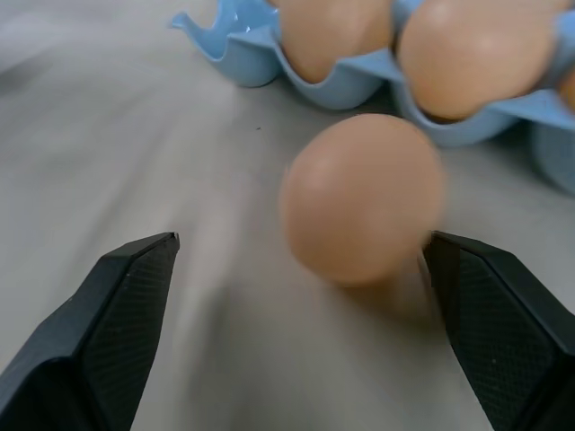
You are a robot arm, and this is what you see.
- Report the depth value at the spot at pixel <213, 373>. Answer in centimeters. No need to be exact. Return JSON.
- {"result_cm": 9}
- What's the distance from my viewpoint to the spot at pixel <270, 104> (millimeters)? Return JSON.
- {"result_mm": 167}
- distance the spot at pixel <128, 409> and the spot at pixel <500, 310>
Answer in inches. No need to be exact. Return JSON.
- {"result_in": 3}
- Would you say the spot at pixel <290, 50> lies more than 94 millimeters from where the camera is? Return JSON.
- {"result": true}
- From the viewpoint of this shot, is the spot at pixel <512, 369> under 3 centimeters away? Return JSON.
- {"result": false}
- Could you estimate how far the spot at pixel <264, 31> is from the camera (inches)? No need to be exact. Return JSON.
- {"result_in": 6}
